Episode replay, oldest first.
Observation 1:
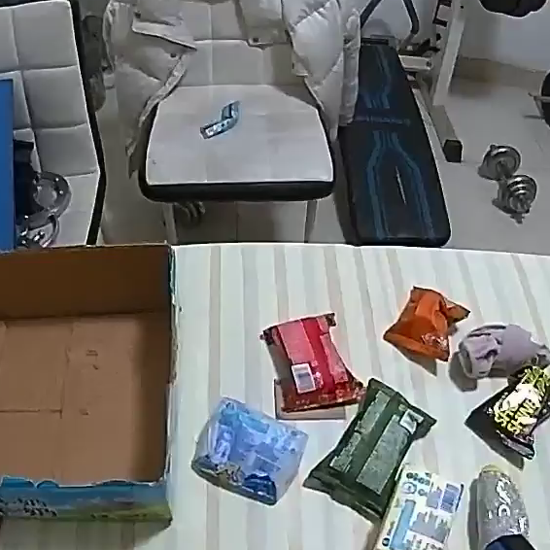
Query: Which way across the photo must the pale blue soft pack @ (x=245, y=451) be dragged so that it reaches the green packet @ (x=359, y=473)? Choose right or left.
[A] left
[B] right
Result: B
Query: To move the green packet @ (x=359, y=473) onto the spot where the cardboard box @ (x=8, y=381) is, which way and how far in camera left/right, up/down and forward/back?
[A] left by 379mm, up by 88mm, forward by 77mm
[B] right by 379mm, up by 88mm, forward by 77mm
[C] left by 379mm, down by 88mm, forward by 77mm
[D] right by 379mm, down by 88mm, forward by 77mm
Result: A
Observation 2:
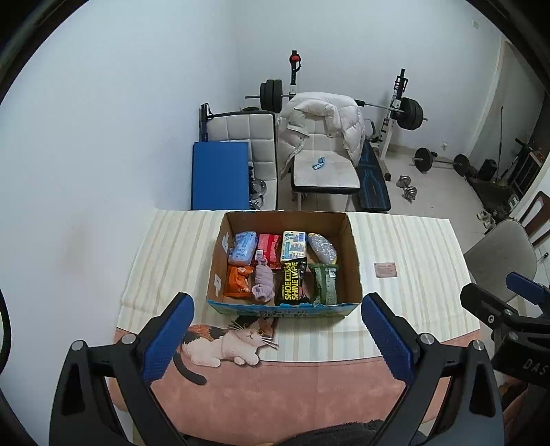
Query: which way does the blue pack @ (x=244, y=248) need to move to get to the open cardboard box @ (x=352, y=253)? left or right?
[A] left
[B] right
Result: B
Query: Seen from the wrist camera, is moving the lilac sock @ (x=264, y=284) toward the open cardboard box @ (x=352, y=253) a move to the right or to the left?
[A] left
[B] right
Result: B
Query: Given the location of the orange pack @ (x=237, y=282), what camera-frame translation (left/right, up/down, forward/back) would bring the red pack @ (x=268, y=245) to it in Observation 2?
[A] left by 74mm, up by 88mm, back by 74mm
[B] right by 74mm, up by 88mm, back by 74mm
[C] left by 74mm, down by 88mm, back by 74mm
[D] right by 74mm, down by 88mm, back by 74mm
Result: C
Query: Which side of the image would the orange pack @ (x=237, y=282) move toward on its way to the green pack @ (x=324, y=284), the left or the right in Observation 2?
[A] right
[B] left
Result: A
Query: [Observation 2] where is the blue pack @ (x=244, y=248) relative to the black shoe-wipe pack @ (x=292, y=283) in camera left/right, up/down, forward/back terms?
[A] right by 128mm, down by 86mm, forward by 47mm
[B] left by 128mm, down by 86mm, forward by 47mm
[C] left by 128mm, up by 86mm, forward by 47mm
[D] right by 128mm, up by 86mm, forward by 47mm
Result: C
